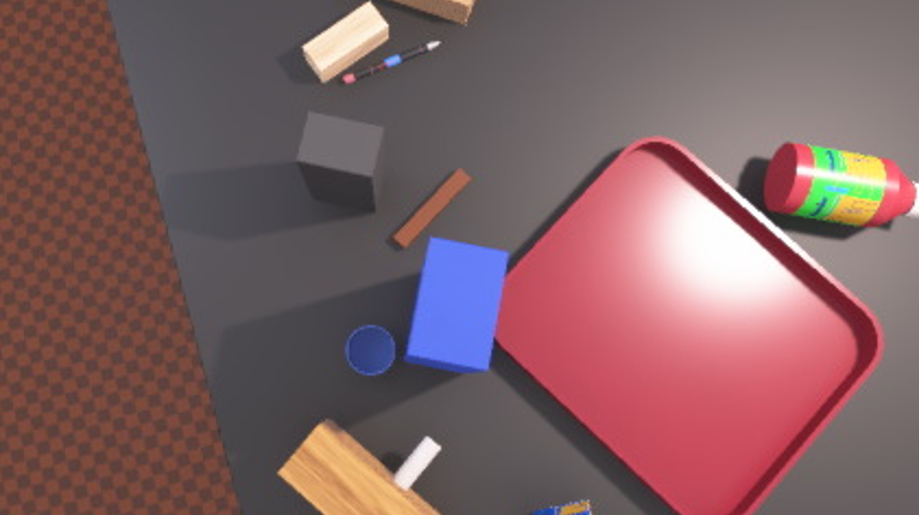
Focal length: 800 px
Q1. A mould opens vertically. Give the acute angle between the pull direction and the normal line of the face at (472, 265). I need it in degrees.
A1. approximately 0°

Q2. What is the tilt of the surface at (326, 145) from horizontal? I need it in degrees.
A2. approximately 0°

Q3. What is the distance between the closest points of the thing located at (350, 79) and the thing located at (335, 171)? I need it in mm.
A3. approximately 75 mm

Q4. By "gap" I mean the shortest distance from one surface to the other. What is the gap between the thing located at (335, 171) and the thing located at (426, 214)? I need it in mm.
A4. approximately 29 mm

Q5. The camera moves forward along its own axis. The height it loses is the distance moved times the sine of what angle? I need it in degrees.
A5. approximately 80°

